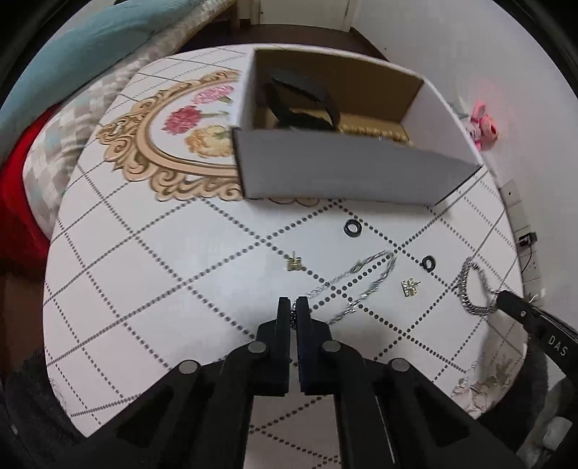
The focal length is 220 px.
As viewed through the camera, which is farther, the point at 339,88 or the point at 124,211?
the point at 339,88

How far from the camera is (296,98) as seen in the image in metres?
0.18

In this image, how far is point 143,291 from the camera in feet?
0.43

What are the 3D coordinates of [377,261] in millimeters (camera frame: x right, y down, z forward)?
(64, 12, 156)

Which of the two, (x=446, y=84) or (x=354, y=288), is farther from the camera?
(x=446, y=84)

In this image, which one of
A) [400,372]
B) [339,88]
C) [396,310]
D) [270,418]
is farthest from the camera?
[339,88]

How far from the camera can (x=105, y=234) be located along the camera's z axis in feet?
0.46

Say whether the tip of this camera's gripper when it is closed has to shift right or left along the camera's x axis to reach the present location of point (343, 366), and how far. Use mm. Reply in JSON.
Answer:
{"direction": "right", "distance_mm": 19}

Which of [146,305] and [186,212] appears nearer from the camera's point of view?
[146,305]

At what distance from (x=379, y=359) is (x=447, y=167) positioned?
14.4 cm

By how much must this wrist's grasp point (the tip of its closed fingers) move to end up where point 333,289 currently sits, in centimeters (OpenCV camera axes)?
(2.9, -0.5, 1.6)

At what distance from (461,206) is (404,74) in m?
0.15

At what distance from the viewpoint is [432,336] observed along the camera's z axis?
140mm

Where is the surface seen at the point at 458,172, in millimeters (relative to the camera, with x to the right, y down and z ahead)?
(124, -54, 123)

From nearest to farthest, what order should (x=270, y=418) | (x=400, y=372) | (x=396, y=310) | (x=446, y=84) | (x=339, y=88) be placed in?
(x=400, y=372)
(x=270, y=418)
(x=396, y=310)
(x=339, y=88)
(x=446, y=84)

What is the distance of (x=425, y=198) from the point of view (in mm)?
164

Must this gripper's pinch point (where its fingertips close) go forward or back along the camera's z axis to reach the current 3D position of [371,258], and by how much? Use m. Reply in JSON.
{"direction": "forward", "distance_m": 0.025}

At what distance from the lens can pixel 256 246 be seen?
151 millimetres

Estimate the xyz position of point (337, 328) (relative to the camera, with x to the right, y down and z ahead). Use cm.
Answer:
(3.1, 5.6, 13.8)

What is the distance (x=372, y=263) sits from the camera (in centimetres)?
15.5

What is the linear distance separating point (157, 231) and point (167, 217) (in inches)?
0.53

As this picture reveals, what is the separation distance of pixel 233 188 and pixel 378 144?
4.29 inches

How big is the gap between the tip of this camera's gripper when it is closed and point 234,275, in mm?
41

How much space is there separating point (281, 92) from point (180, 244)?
16.6 centimetres

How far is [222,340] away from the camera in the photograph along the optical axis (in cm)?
12.9

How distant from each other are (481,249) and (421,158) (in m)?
0.15

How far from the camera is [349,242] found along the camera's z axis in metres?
0.16
